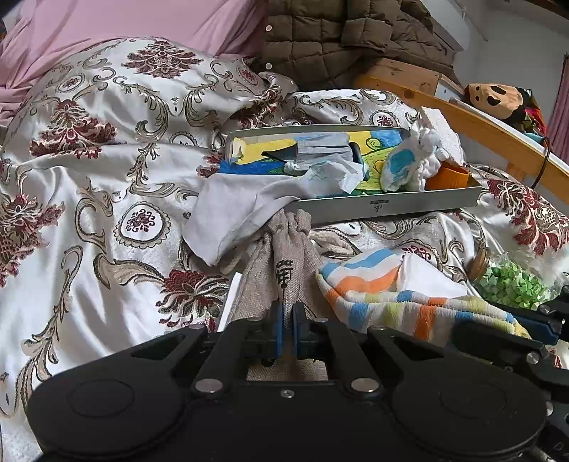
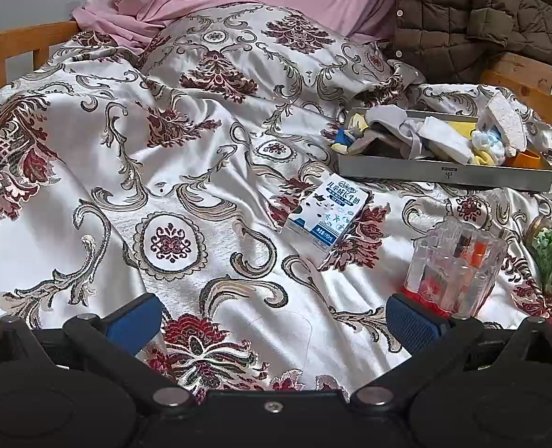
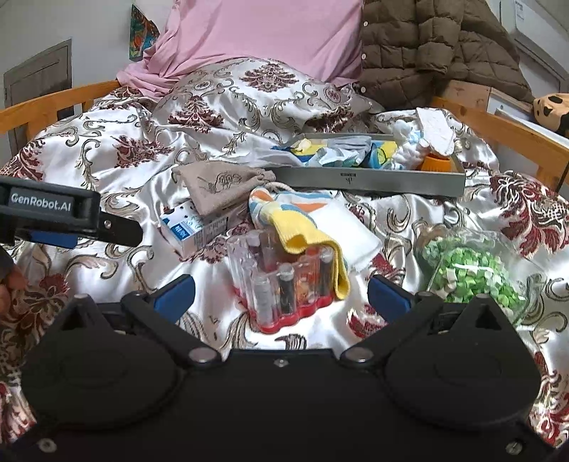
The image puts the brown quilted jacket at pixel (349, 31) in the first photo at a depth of 20.5 in.
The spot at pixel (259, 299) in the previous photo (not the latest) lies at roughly 10.1 in from the camera.
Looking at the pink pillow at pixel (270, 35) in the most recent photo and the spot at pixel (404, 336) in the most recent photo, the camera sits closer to the spot at pixel (404, 336) in the most recent photo.
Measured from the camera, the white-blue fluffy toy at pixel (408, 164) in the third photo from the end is 12.7 in away.
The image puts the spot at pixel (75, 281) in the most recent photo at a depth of 8.6 in.
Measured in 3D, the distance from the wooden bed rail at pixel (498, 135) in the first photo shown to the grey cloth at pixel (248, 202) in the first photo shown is 20.3 in.
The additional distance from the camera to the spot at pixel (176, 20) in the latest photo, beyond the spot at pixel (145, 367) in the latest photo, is 30.2 in.
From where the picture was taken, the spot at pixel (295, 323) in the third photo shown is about 9.2 in away.
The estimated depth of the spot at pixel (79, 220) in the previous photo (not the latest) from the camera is 8.8 in.
